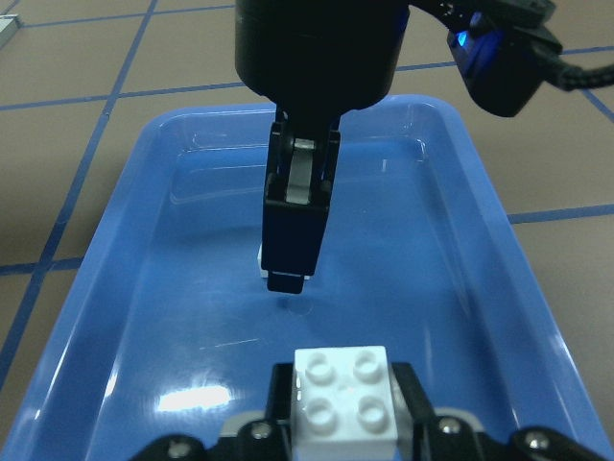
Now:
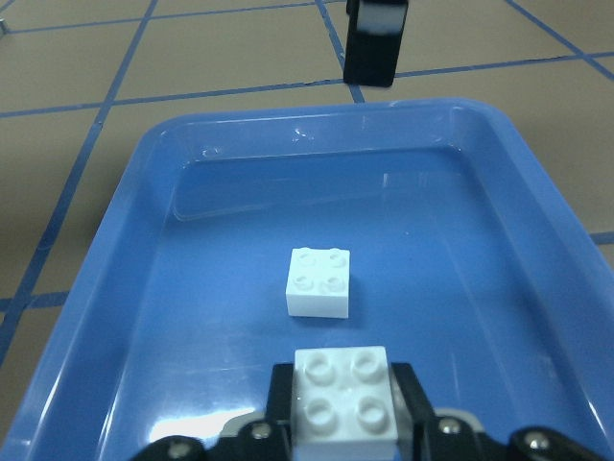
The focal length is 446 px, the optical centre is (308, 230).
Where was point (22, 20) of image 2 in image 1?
[34, 14]
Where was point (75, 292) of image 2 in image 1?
[88, 257]
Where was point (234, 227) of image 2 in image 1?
[221, 206]
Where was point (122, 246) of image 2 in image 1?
[126, 221]
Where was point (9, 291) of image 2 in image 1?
[33, 257]
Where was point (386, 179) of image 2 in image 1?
[354, 165]
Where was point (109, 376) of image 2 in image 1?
[116, 323]
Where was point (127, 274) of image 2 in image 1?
[130, 244]
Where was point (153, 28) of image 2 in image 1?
[155, 23]
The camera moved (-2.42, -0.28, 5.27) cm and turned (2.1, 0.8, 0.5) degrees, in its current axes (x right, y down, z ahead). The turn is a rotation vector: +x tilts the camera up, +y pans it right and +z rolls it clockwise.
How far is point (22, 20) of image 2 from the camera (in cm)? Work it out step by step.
Match in image 1: (34, 14)
Lens distortion: small
Corrected for the turn = (34, 14) rotated by (-2.1, -0.8, -0.5) degrees = (28, 34)
Parallax in y = 34 - 20 = 14 px
Pixels from centre = 34 - 230 = -196 px
Depth = (focal length * move down - pixels from centre * move ahead) / parallax = (446 * (-0.28) - (-196) * 5.27) / 14 = (-124.88 - (-1032.92)) / 14 = 908.04 / 14 = 64.9 cm
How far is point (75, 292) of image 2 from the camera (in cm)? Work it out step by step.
Match in image 1: (88, 257)
Lens distortion: small
Corrected for the turn = (88, 257) rotated by (-2.1, -0.8, -0.5) degrees = (80, 276)
Parallax in y = 276 - 292 = -16 px
Pixels from centre = 276 - 230 = 46 px
Depth = (focal length * move down - pixels from centre * move ahead) / parallax = (446 * (-0.28) - 46 * 5.27) / (-16) = (-124.88 - 242.42) / (-16) = -367.3 / (-16) = 23.0 cm
